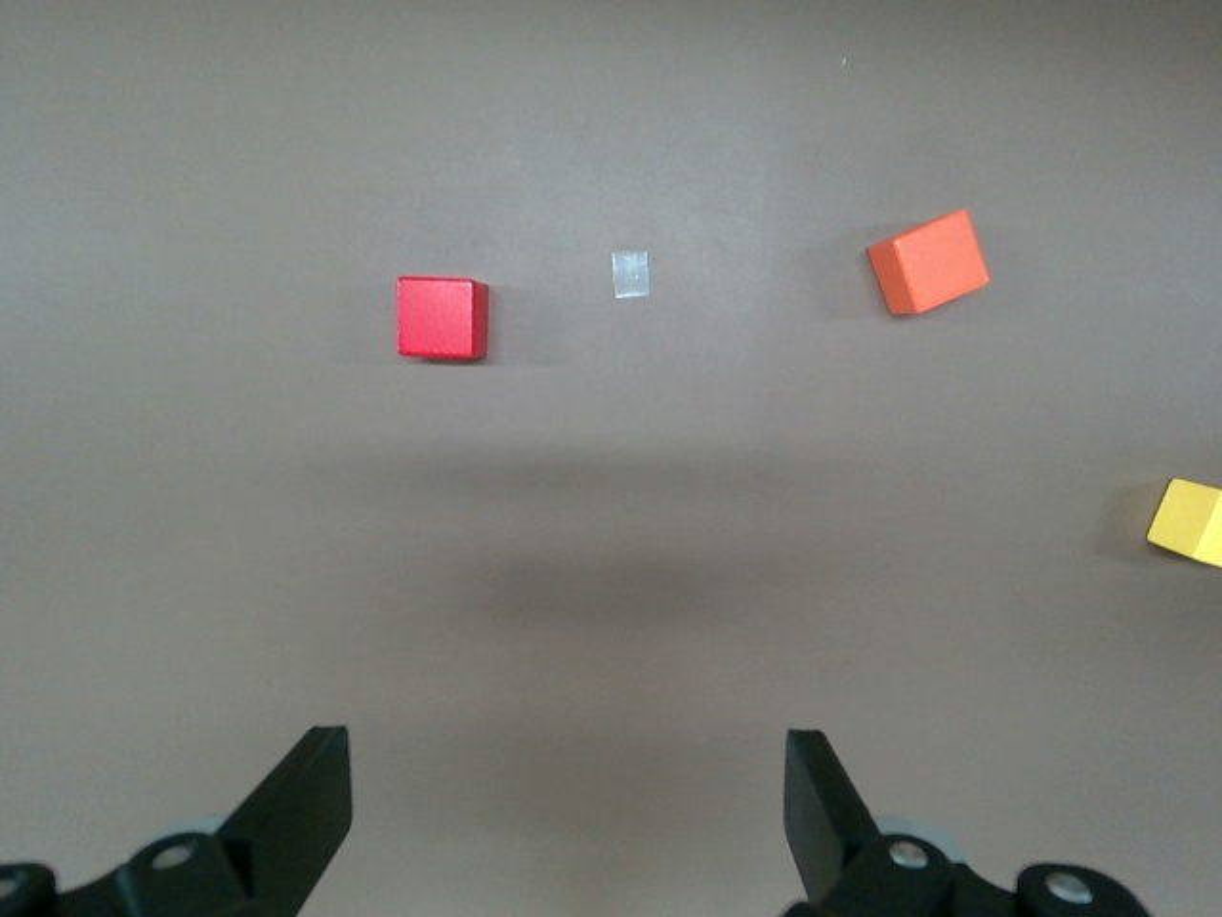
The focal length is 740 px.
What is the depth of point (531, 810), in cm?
57.8
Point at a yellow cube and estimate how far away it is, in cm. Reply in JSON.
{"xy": [1186, 526], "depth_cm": 51.3}
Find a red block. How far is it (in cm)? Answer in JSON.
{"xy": [443, 310], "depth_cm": 46.3}
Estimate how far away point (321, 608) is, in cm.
54.6
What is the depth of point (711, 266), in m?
0.503
